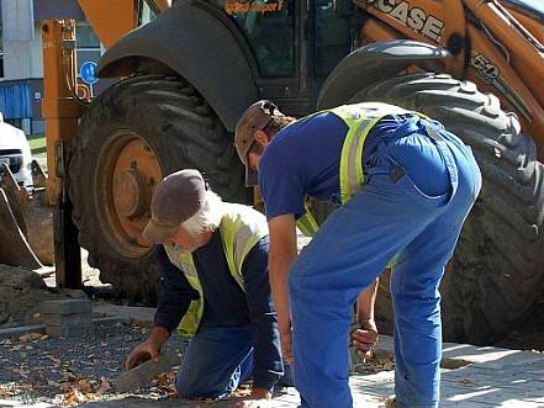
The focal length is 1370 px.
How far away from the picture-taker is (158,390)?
6771mm

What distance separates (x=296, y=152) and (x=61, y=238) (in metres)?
5.98

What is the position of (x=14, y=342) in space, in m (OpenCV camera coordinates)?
(-1.63, 0.88, 8.64)

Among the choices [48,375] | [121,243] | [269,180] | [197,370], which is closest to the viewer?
[269,180]

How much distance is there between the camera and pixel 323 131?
5.19m

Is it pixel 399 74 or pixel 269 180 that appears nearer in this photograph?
pixel 269 180

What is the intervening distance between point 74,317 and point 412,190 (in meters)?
4.13

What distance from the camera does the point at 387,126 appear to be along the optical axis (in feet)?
17.1

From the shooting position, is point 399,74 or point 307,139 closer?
point 307,139

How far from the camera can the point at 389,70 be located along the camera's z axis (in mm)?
7905

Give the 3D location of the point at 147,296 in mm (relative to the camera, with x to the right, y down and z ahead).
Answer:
(-896, 665, 9830)

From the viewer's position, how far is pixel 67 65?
1103 centimetres

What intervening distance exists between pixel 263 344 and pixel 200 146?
3318mm

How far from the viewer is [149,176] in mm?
9745

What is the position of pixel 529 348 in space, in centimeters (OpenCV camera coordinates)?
(146, 82, 780)

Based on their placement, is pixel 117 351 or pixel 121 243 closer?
pixel 117 351

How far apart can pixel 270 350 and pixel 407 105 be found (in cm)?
195

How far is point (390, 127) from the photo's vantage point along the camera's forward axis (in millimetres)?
5215

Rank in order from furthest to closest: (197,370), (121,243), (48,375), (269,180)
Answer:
(121,243) > (48,375) > (197,370) > (269,180)

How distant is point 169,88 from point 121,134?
2.16 feet

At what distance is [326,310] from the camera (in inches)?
203

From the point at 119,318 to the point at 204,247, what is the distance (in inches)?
123

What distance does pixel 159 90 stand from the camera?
945 cm
